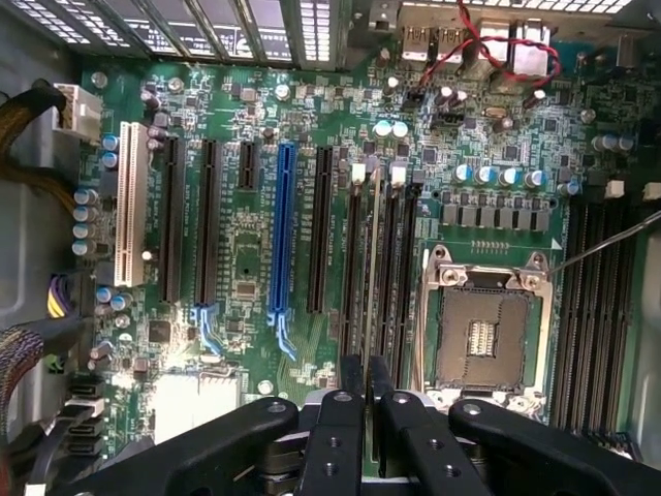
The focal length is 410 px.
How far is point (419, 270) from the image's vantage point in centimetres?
22.7

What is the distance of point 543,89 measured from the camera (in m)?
0.222

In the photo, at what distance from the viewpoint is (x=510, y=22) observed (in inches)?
7.53

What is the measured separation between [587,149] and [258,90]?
0.607ft

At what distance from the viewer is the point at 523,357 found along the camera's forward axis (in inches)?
9.01

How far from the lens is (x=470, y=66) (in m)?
0.206

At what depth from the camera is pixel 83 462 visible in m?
0.221

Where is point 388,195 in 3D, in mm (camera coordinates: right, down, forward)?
(32, -31, 220)

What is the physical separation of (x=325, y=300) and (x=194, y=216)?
3.38 inches

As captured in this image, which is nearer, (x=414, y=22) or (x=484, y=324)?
(x=414, y=22)

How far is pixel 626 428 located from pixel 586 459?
0.205 meters

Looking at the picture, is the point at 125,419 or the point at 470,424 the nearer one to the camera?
the point at 470,424

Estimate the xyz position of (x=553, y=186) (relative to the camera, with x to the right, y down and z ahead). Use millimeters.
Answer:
(125, -37, 226)

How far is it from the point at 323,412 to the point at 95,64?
221 millimetres

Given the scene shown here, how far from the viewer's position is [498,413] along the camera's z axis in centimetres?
10.0

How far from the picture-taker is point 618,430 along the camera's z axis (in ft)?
0.764

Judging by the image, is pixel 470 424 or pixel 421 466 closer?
pixel 421 466

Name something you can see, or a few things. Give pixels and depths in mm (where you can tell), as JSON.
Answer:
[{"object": "silver CPU socket", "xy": [483, 332], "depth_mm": 229}, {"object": "ram", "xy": [371, 258]}]
